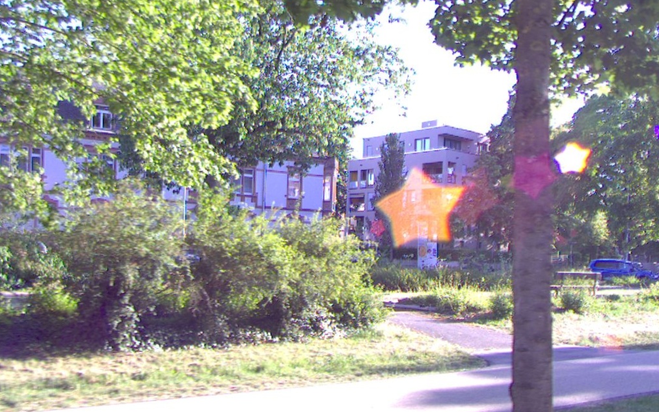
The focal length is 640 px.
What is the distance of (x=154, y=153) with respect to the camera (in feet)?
36.4

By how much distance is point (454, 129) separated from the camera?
78.7 meters

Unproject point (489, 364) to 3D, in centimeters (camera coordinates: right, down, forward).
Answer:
(188, 181, 763)

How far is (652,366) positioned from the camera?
27.0ft

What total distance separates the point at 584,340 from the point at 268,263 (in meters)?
5.02

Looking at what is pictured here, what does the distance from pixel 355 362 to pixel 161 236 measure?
9.11 feet

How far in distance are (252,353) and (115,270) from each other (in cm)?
190

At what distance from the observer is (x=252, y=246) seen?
9.05 meters

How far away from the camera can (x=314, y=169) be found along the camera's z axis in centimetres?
5678

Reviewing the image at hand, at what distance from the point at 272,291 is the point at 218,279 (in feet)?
3.55

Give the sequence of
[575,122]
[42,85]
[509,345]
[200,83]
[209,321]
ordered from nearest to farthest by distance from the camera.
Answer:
[509,345] → [200,83] → [209,321] → [42,85] → [575,122]

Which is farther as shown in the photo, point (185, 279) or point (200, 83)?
point (185, 279)

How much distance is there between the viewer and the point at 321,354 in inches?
309

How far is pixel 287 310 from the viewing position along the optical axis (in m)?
9.92

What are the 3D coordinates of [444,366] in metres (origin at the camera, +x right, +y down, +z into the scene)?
(1.32, 1.79, 7.42)

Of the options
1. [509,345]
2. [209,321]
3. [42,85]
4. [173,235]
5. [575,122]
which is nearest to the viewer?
[509,345]

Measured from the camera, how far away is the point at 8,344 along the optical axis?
6.73 metres

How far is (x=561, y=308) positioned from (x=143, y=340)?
8899 millimetres

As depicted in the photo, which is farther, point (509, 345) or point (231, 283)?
point (231, 283)

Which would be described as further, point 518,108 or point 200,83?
point 200,83

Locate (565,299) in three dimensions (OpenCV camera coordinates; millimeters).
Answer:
(5282, 2056, 14819)

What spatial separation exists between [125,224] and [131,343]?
4.55ft

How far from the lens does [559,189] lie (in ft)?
191
